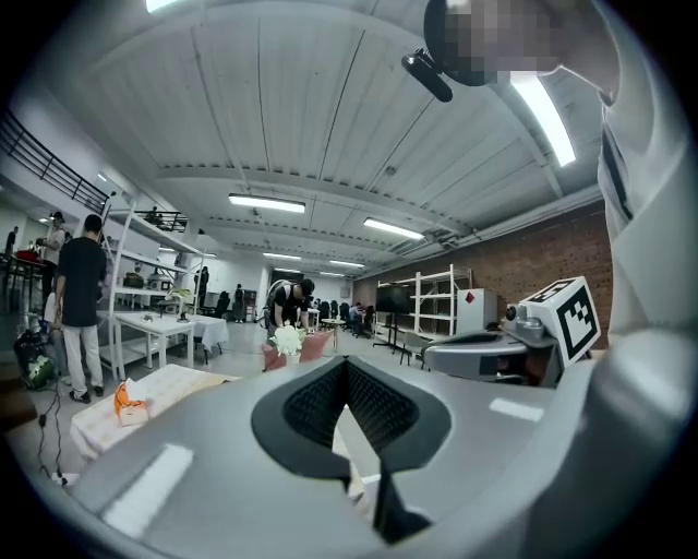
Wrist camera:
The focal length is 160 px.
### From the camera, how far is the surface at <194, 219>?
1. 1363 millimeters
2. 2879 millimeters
2

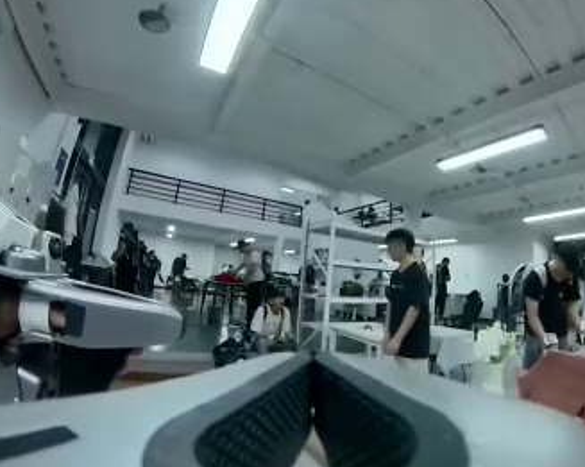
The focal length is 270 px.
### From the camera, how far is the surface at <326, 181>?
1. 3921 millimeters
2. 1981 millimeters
1

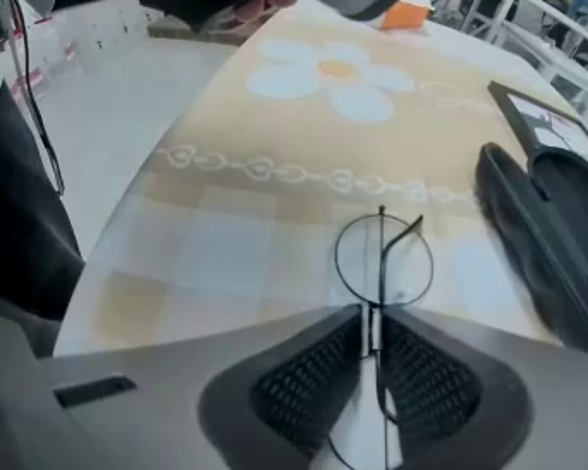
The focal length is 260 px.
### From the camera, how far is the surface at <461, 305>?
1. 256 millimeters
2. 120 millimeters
2

